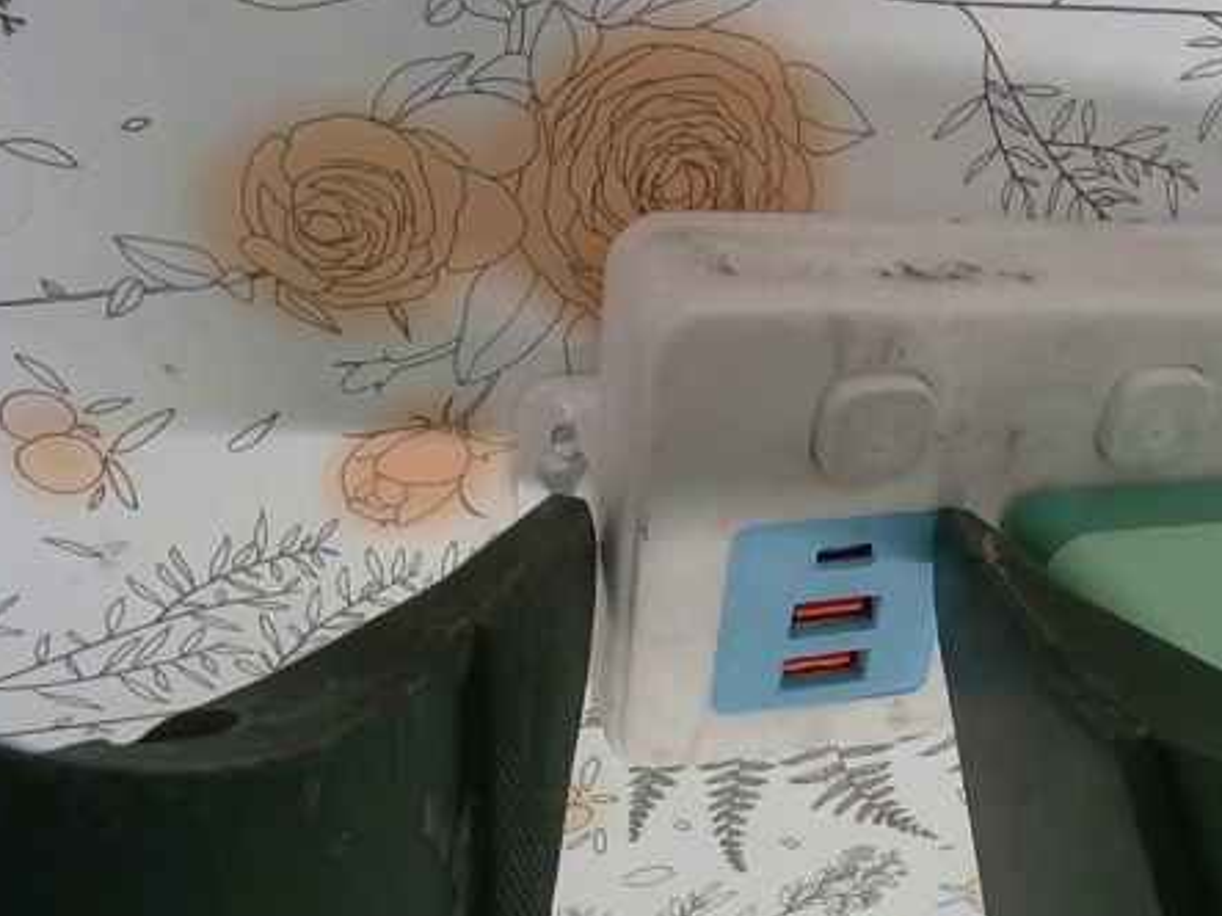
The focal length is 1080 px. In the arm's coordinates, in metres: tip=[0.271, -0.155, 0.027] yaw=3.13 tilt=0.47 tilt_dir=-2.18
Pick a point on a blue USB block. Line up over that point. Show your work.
Blue USB block: at (826, 622)
Spot straight below the gripper: (759, 524)
Offset right in the picture ~ 0.008 m
Offset up in the picture ~ -0.015 m
Picture right, in the arm's axes = (cos(yaw), sin(yaw)) = (cos(3.13), sin(3.13)) = (-1.000, 0.012)
Picture up, in the arm's axes = (-sin(yaw), cos(yaw)) = (-0.012, -1.000)
Move = offset right * picture right + offset up * picture up = 0.008 * (-1.000, 0.012) + (-0.015) * (-0.012, -1.000) = (-0.008, 0.015) m
New position = tip + move = (0.271, -0.155) + (-0.008, 0.015) = (0.263, -0.140) m
Distance to move = sqrt((-0.008)**2 + 0.015**2) = 0.017 m
Lined up to begin with (within 0.02 m)? 0.017 < 0.02, so yes
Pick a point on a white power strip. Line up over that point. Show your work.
White power strip: at (806, 371)
Spot straight below the gripper: (759, 524)
Offset right in the picture ~ 0.004 m
Offset up in the picture ~ 0.028 m
Picture right, in the arm's axes = (cos(yaw), sin(yaw)) = (cos(3.13), sin(3.13)) = (-1.000, 0.012)
Picture up, in the arm's axes = (-sin(yaw), cos(yaw)) = (-0.012, -1.000)
Move = offset right * picture right + offset up * picture up = 0.004 * (-1.000, 0.012) + 0.028 * (-0.012, -1.000) = (-0.004, -0.028) m
New position = tip + move = (0.271, -0.155) + (-0.004, -0.028) = (0.267, -0.183) m
Distance to move = sqrt((-0.004)**2 + (-0.028)**2) = 0.028 m
Lined up to begin with (within 0.02 m)? 0.028 >= 0.02, so no
